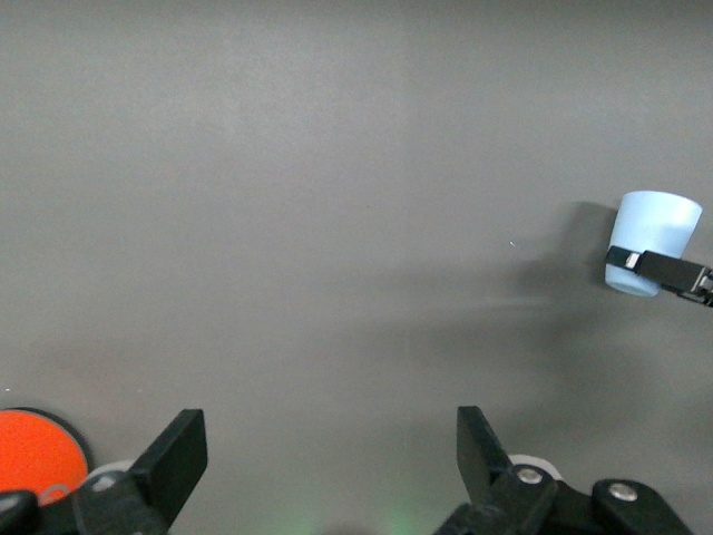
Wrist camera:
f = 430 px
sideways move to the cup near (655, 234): right by 32.2 cm
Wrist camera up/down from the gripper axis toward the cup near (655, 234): up
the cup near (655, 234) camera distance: 45.2 cm
